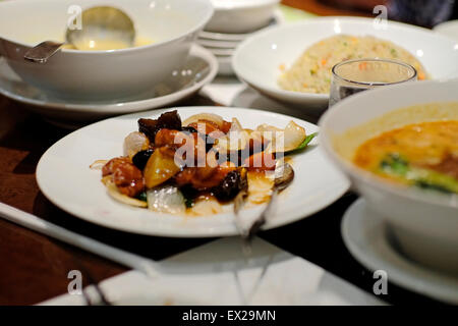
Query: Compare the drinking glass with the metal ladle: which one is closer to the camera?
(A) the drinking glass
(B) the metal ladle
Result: (A) the drinking glass
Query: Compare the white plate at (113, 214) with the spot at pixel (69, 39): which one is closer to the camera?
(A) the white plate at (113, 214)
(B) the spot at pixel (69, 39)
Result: (A) the white plate at (113, 214)
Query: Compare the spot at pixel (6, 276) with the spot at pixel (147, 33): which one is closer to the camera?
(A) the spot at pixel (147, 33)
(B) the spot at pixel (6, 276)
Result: (B) the spot at pixel (6, 276)
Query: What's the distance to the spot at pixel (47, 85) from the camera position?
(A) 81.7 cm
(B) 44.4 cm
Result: (A) 81.7 cm
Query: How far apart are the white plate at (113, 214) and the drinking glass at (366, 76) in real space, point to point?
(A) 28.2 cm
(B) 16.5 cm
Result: (A) 28.2 cm
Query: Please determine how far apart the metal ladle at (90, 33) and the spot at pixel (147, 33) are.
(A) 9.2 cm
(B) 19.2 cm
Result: (A) 9.2 cm
